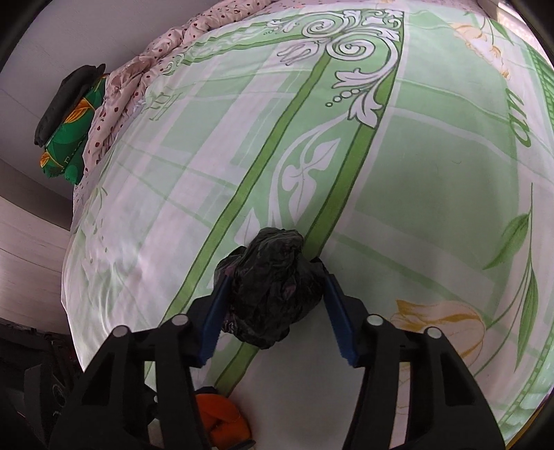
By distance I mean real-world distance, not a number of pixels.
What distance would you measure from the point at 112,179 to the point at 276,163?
38.9 centimetres

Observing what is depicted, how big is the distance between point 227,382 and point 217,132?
0.863ft

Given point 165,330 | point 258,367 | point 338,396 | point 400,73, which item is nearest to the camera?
point 165,330

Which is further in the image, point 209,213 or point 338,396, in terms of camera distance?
point 209,213

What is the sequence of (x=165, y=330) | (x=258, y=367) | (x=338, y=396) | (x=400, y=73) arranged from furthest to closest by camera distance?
(x=400, y=73)
(x=258, y=367)
(x=338, y=396)
(x=165, y=330)

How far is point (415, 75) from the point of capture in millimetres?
139

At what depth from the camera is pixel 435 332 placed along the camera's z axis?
6.1 centimetres

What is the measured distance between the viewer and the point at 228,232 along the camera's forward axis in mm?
183

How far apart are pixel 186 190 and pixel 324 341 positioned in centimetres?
20.4

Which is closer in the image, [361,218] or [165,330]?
[165,330]

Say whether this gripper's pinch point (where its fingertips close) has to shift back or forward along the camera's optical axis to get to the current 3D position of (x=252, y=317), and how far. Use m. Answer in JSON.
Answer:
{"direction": "back", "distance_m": 0.027}

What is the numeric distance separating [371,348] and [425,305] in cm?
6.0

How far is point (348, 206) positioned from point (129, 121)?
778 mm

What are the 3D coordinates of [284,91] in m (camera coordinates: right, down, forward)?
(0.008, -0.154, 0.212)

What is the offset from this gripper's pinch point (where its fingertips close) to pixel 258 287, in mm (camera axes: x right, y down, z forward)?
(-11, -6, -27)

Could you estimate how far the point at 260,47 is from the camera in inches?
10.51

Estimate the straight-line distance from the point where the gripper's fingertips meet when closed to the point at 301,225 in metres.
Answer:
0.048

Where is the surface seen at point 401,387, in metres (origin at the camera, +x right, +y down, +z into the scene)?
(0.072, 0.094, 0.080)

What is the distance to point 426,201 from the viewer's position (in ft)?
0.375

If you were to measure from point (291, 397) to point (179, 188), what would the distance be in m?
0.237

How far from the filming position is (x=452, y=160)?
0.110 metres

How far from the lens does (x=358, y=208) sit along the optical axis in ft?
0.455

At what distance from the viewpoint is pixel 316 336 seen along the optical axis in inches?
4.73

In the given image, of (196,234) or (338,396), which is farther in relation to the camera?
(196,234)

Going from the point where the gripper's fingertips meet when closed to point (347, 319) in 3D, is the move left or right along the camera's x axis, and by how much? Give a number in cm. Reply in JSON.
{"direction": "right", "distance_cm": 2.7}

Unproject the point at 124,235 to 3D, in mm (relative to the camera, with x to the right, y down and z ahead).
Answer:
(-226, 16, 253)

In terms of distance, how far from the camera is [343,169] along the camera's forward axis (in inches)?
6.04
